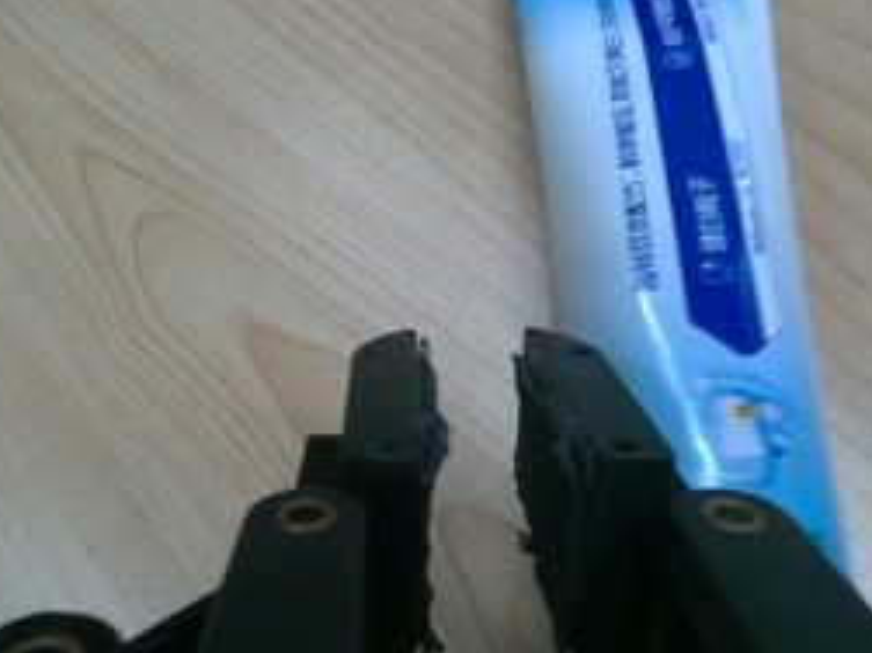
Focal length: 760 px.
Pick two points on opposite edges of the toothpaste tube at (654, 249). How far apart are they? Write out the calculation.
Real span ≈ 4.1 cm
Edges: (553, 263), (794, 232)
Span in the image = sqrt((794 - 553)^2 + (263 - 232)^2) = 243 px
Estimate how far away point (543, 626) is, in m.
0.13
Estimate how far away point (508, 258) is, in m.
0.16
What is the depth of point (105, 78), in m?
0.20
